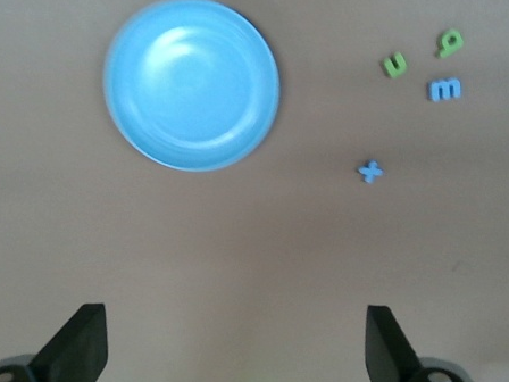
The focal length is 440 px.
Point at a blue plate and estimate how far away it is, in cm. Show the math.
Location: (193, 88)
Endpoints: (105, 84), (278, 84)
Size in the image = 278 - 105 = 173 px
Actual size ≈ 20.1 cm
Depth = focal length * actual size / size in the image = 440 * 20.1 / 173 = 51.1 cm
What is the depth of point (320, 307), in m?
0.634
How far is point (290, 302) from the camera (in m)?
0.629
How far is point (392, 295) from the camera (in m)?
0.634
